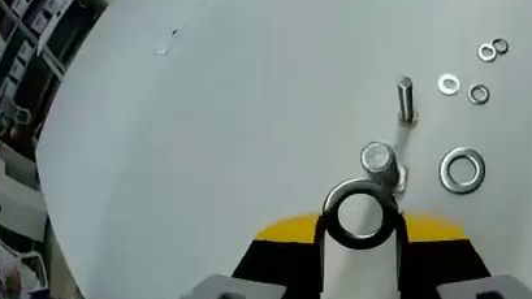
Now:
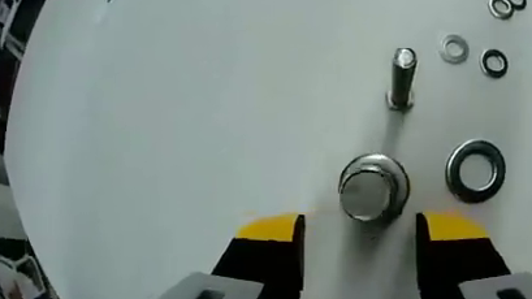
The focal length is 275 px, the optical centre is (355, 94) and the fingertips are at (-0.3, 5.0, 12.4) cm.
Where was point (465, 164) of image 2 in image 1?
[453, 165]
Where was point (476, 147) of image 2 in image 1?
[463, 153]
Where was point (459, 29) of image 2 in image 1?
[453, 68]
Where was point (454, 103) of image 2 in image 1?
[447, 122]
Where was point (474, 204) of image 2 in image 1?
[460, 196]
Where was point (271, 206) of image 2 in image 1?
[292, 207]
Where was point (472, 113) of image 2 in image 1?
[461, 129]
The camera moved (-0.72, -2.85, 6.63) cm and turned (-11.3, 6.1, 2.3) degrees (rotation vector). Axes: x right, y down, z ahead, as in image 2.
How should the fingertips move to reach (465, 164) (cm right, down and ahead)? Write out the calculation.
In image 1: (453, 165)
Lens distortion: significant, but it mostly cancels in the depth
With the camera's turn undone = (453, 165) rotated by (11.3, -6.1, -2.3) degrees = (420, 105)
Parallax in y = 105 - 164 = -59 px
Pixels from centre = 105 - 94 = 11 px
Depth = (focal length * move down - pixels from centre * move ahead) / parallax = (275 * (-2.85) - 11 * 6.63) / (-59) = (-783.75 - 72.93) / (-59) = -856.68 / (-59) = 14.5 cm
Right of the camera ≈ 6.3 cm
Down from the camera ≈ 4.0 cm
From the fingertips = (right, down, depth) - fingertips = (6.3, 4.0, 14.5) - (-0.3, 5.0, 12.4) = (6.6, -1.0, 2.1) cm
Between the fingers? no
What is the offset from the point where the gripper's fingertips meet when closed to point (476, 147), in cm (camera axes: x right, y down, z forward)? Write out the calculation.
In image 1: (463, 153)
Lens distortion: significant, but it mostly cancels in the depth
With the camera's turn undone = (463, 153) rotated by (11.3, -6.1, -2.3) degrees = (430, 93)
Parallax in y = 93 - 147 = -54 px
Pixels from centre = 93 - 94 = -1 px
Depth = (focal length * move down - pixels from centre * move ahead) / parallax = (275 * (-2.85) - (-1) * 6.63) / (-54) = (-783.75 - (-6.63)) / (-54) = -777.12 / (-54) = 14.4 cm
Right of the camera ≈ 6.9 cm
Down from the camera ≈ 3.1 cm
From the fingertips = (right, down, depth) - fingertips = (6.9, 3.1, 14.4) - (-0.3, 5.0, 12.4) = (7.2, -1.9, 2.0) cm
Between the fingers? no
